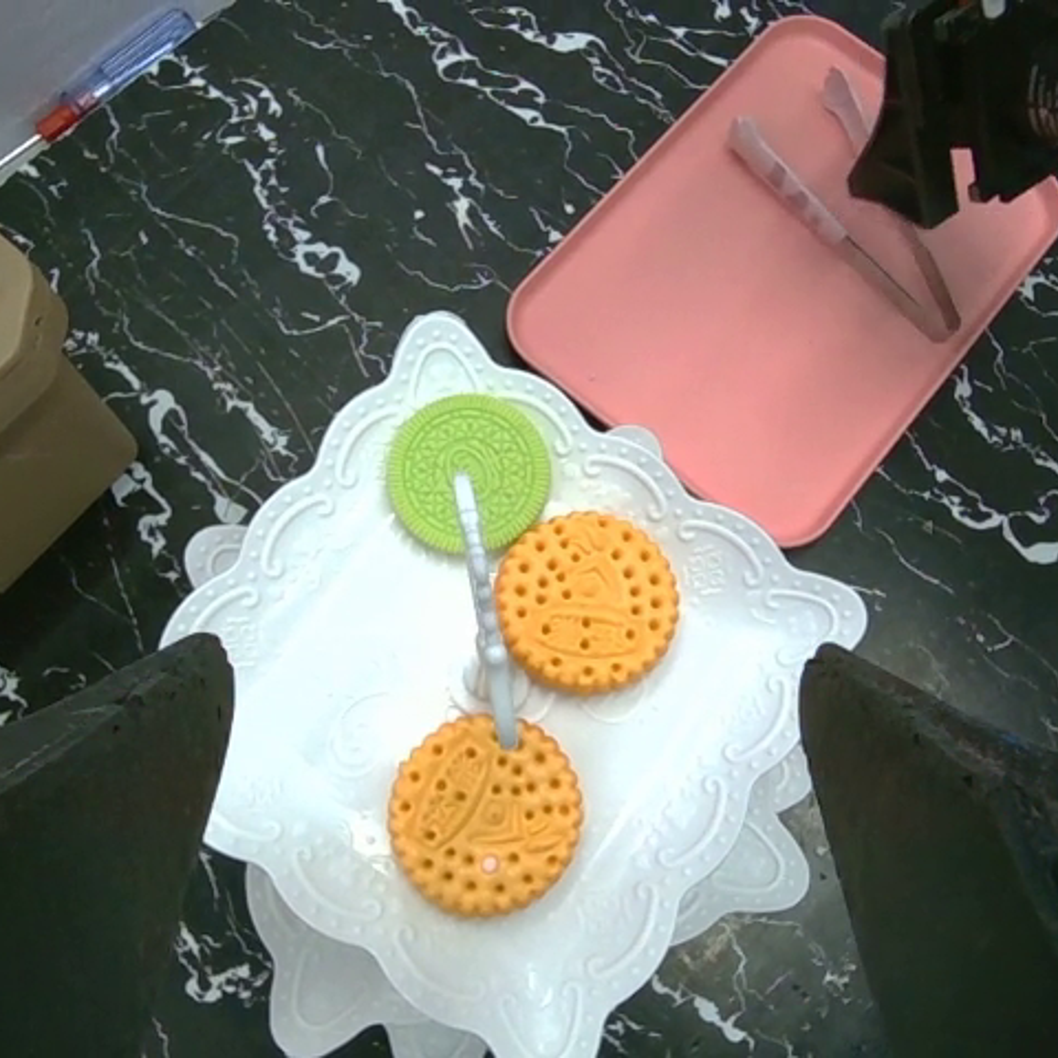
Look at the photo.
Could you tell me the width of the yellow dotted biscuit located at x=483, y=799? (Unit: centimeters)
4.8 centimeters

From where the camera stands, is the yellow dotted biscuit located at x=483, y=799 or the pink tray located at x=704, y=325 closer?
the yellow dotted biscuit

